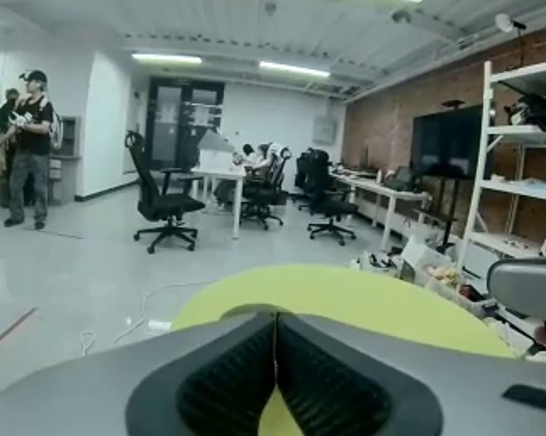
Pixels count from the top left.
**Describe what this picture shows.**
A gripper points over a round yellow-green surface in a room with desks, black office chairs, a large dark screen, shelves and a few people in the background.

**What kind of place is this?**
An office or workshop space

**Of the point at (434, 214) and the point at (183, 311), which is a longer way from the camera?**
point at (434, 214)

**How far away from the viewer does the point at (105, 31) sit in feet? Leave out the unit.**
10.9

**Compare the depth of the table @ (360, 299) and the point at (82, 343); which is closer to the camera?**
table @ (360, 299)

